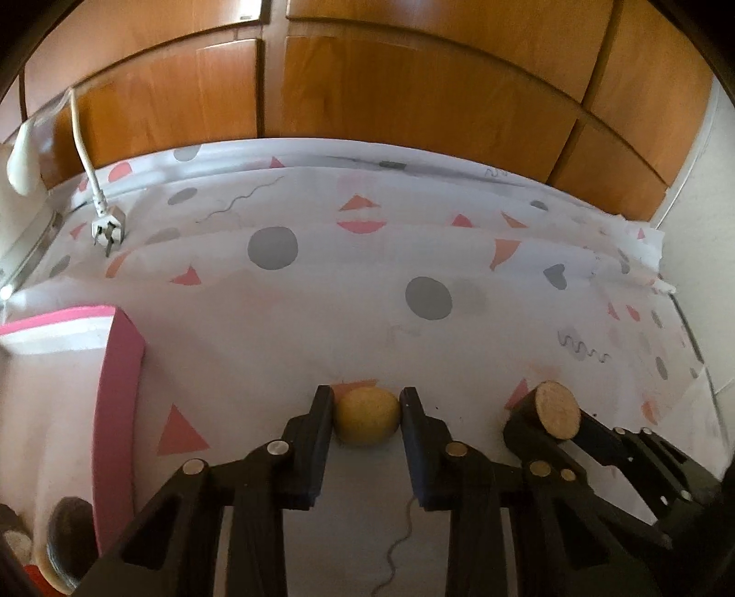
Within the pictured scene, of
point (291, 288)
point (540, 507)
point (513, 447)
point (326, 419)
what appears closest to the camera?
point (540, 507)

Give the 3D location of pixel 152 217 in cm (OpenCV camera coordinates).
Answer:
(-18.3, -8.8, 18.1)

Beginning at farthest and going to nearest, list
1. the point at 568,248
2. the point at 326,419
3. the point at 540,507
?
the point at 568,248, the point at 326,419, the point at 540,507

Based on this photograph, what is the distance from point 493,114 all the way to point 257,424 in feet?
1.19

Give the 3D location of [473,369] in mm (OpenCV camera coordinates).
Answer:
(61, 28, 148)

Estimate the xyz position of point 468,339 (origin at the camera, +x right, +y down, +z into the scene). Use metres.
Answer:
(0.062, 0.012, 0.159)

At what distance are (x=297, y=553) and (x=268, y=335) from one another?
0.10 m

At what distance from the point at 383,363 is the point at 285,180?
18.0 cm

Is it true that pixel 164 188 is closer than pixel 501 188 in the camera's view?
Yes

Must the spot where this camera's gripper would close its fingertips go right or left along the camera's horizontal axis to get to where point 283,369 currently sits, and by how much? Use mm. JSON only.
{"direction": "left", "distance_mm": 38}

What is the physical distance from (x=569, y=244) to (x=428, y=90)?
210 millimetres

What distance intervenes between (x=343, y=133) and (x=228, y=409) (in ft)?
0.91

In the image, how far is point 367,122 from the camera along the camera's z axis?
244mm

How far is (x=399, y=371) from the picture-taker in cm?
13.9

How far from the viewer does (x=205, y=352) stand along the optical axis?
124 mm

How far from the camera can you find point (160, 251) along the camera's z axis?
15.1 cm

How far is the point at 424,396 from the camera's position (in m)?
0.13

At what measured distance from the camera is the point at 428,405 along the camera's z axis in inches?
5.16

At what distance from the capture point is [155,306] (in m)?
0.13

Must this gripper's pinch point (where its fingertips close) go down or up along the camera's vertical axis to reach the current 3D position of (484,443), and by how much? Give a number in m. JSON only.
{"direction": "down", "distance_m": 0.028}

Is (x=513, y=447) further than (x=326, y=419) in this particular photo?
Yes

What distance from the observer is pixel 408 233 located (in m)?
0.17

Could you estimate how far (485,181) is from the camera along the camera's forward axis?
11.04 inches

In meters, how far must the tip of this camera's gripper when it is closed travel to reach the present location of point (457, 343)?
0.06

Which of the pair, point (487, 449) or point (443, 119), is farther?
point (443, 119)

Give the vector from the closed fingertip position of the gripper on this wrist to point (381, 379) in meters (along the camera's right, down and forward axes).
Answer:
(0.009, -0.006, 0.004)

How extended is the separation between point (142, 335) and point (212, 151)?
0.19 m
